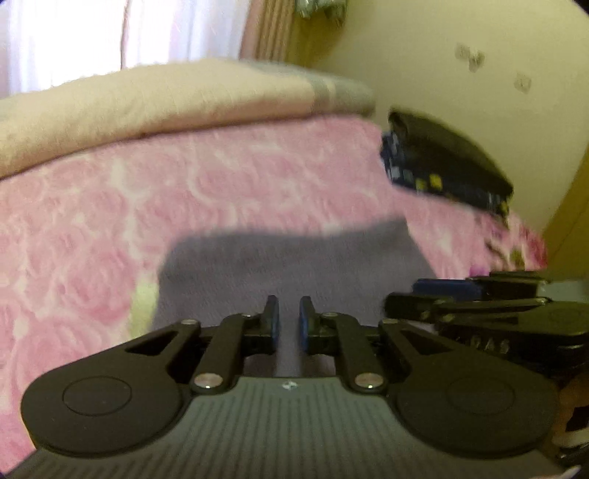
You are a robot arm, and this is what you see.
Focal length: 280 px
Find the real distance, not the image one, between the surface at (80,378) and the surface at (187,339). Tell me briefly. The distance separating the surface at (80,378) and the surface at (187,339) is roughly 37 mm.
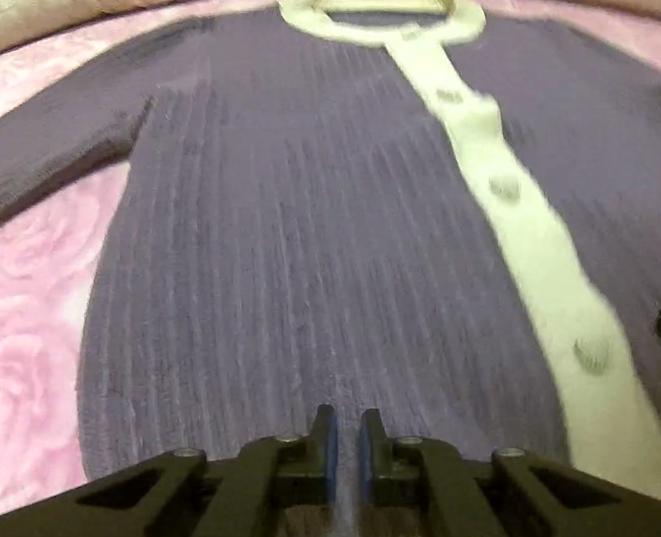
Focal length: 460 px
Find the real distance, not the image one, between the surface at (479,67) and the surface at (101,82). Tell me briefly. The distance separating the surface at (479,67) and the surface at (101,82) is roughly 301 mm.
